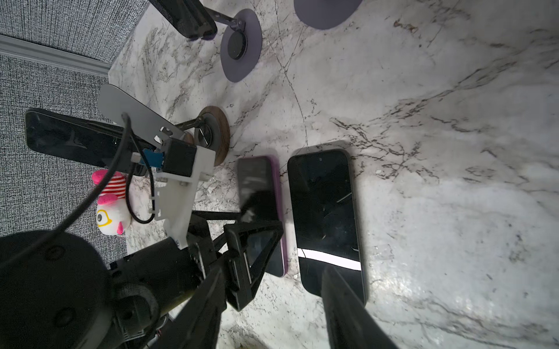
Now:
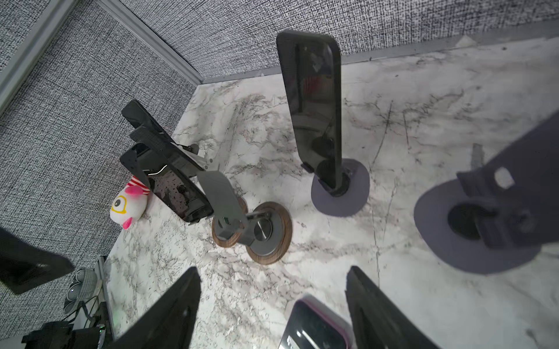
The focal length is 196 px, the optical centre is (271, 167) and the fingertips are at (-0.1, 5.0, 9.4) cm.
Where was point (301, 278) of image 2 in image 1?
[247, 146]
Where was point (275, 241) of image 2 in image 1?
[217, 136]
